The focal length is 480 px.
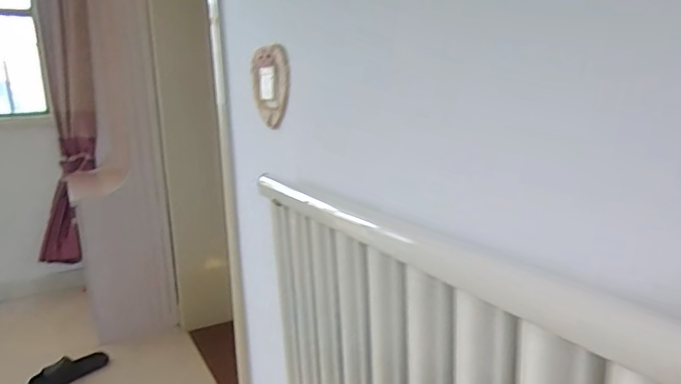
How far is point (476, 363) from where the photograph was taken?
20.07 inches

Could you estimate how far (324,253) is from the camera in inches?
30.76

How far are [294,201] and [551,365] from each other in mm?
522

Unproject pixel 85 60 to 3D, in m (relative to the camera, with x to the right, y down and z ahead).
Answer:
(-1.362, -0.704, 2.565)

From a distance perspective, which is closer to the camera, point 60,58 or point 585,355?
point 585,355

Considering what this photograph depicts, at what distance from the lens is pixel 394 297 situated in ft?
2.056

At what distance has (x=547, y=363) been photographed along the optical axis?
42.9 cm

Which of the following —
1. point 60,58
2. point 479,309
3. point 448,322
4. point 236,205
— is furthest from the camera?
point 60,58

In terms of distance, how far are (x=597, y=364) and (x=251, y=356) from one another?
3.843 feet

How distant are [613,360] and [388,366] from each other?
34.7cm

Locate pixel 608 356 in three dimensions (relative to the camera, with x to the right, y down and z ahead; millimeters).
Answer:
(210, 129, 376)

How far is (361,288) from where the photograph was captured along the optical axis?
702mm

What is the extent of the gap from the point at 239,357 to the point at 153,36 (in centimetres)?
135.6

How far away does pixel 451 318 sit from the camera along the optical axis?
0.536m

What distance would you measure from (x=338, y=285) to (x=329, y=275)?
2.6 centimetres

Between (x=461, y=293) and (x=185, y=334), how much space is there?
6.746ft

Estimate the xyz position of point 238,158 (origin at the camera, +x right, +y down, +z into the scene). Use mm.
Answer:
(-271, -89, 1272)

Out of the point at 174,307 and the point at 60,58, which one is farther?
the point at 60,58

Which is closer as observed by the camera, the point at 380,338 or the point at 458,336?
the point at 458,336

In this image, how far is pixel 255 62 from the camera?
1.011m

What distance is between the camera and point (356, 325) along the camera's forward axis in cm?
74.2

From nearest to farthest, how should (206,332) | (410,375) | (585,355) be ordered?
(585,355) → (410,375) → (206,332)

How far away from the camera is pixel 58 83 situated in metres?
2.518
